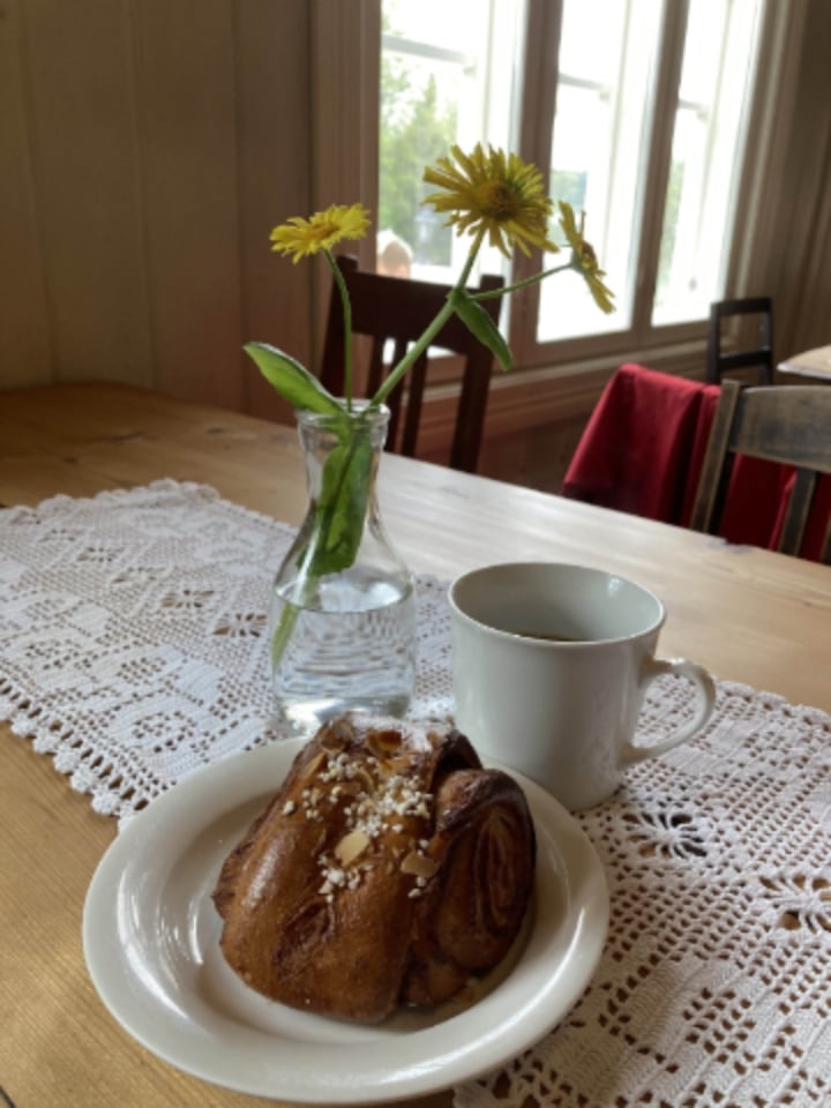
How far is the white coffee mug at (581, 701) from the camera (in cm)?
40.4
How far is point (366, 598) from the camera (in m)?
0.47
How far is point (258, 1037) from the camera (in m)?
0.29
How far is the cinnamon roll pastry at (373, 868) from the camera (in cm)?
30.2
